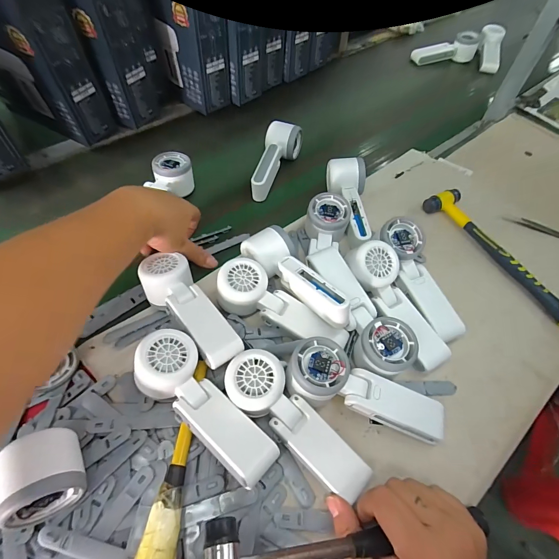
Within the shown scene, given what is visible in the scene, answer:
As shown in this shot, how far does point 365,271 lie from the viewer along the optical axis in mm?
387

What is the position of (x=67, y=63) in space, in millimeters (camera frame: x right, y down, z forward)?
(-328, -333, 506)

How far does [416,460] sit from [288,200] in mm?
400

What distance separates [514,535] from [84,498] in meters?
1.109

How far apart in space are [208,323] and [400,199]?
0.381 metres

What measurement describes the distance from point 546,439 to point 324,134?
3.294 ft

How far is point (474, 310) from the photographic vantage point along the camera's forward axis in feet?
1.352

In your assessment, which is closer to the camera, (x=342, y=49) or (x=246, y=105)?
(x=246, y=105)

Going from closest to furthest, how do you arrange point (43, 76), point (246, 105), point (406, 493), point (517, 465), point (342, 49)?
point (406, 493), point (43, 76), point (246, 105), point (342, 49), point (517, 465)

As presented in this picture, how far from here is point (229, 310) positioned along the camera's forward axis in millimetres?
398

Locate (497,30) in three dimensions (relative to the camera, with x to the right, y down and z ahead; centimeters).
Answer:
(56.3, -64.2, 84.6)

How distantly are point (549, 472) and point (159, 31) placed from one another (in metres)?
1.394

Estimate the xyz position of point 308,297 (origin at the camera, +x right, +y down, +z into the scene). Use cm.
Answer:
(3.3, 2.0, 37.2)

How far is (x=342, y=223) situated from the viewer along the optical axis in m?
0.439

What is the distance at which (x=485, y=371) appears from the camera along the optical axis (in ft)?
1.237

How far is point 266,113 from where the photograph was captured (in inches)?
27.38

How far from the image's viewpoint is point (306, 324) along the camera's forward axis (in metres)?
0.377

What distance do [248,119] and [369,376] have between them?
579 millimetres

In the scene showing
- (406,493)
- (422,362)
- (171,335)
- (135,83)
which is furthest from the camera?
(135,83)

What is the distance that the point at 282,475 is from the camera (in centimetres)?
31.8

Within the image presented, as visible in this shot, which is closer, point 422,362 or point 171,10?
point 422,362

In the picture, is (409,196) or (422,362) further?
(409,196)

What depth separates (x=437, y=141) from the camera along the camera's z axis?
0.642 meters
